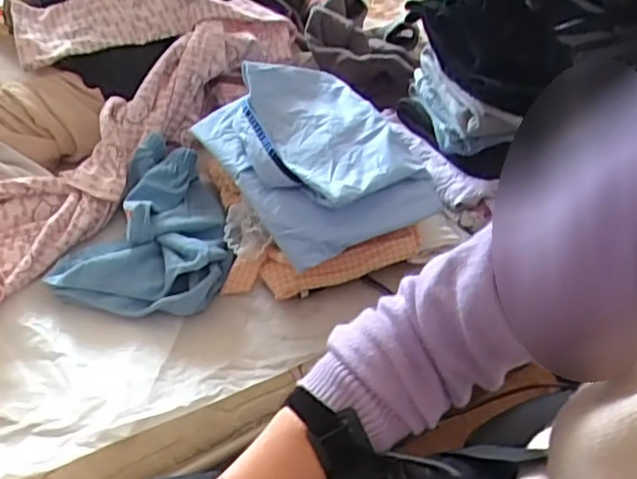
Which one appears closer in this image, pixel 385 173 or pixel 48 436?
pixel 48 436

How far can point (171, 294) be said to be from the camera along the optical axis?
726 mm

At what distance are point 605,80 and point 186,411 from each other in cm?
65.8

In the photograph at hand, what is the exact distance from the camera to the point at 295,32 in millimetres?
1075

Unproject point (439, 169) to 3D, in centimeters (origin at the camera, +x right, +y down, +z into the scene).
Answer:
(16.3, -9.4, 85.7)

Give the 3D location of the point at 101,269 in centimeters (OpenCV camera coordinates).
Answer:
(-25.1, 3.5, 73.8)

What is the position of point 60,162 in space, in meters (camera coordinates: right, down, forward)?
(-0.381, -0.114, 0.940)

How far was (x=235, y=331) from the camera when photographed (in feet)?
2.45

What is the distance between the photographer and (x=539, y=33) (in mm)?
852

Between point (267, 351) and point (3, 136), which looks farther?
point (3, 136)

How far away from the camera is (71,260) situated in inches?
30.26

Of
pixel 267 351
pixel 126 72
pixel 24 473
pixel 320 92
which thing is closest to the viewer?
pixel 24 473

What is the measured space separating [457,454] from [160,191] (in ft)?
1.61

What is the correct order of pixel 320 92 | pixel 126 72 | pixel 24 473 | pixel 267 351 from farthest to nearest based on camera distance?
pixel 126 72 → pixel 320 92 → pixel 267 351 → pixel 24 473

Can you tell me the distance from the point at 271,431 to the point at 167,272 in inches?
13.71

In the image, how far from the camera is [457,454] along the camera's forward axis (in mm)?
567

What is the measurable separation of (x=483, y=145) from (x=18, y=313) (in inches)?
23.39

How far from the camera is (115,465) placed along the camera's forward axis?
0.61 m

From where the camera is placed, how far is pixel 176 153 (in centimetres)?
84.7

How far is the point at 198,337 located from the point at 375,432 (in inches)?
13.56

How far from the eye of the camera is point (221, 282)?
2.566ft

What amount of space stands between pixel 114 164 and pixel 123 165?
0.038 ft

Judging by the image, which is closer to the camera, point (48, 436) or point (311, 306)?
point (48, 436)
